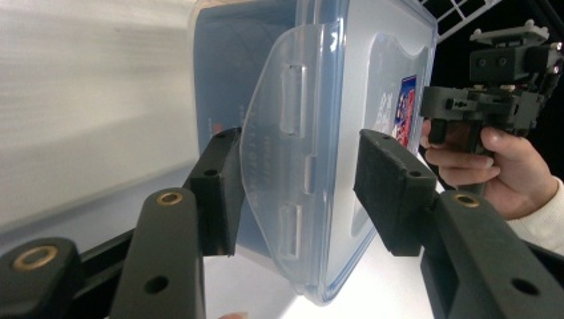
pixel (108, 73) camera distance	0.172m
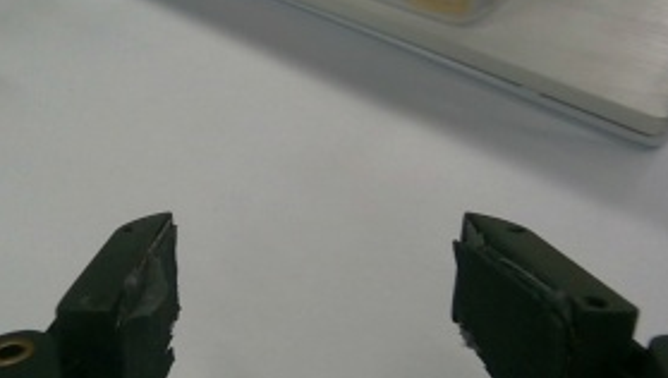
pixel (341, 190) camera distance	0.234m
